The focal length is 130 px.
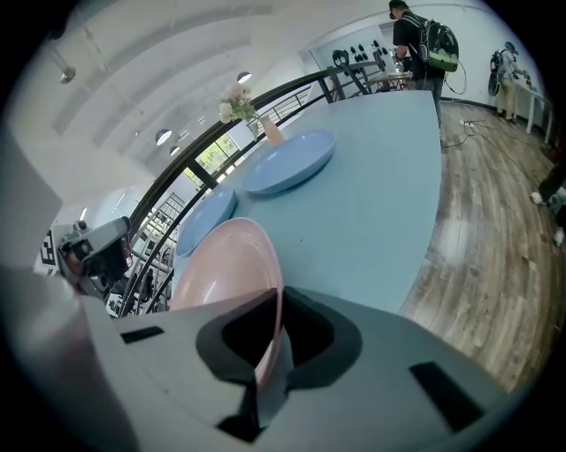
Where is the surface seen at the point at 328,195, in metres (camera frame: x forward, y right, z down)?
(0.191, 0.070, -0.043)

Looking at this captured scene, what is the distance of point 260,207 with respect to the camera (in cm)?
27.3

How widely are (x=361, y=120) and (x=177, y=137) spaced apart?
6.803 metres

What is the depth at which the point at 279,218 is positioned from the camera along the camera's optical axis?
0.217 meters

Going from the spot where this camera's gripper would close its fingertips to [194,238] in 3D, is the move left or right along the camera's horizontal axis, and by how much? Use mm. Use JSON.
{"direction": "left", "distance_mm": 267}

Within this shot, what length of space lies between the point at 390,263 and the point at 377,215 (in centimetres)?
5.7

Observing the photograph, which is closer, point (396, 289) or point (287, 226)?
point (396, 289)

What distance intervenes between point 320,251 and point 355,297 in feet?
0.198

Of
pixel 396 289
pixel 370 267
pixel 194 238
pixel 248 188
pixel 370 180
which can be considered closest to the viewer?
pixel 396 289

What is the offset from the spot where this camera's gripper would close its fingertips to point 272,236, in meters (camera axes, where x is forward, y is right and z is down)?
(0.095, -0.007, -0.034)

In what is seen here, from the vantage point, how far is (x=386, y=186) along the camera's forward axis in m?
0.145

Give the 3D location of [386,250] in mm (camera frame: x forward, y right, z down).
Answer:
(106, 99, 25)

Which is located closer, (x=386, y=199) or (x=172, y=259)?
(x=386, y=199)

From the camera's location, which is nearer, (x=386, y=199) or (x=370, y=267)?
(x=370, y=267)

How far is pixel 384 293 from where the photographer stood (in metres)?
0.087

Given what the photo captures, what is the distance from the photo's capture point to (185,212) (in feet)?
2.280

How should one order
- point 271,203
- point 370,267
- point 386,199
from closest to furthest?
point 370,267 < point 386,199 < point 271,203

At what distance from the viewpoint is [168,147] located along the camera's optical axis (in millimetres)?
4061

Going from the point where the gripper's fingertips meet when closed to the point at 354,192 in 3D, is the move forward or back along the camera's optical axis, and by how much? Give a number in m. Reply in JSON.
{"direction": "forward", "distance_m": 0.062}

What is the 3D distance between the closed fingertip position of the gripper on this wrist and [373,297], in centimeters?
8.6

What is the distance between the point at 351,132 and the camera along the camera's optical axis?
0.917 ft

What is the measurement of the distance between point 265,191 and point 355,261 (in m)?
0.200

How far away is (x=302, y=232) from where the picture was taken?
0.176 metres

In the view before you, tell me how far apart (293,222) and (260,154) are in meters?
0.516

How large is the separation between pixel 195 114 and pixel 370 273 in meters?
7.080

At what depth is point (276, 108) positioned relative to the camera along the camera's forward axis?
465.8 cm

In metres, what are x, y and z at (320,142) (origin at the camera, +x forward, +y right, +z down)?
(0.285, 0.093, -0.198)
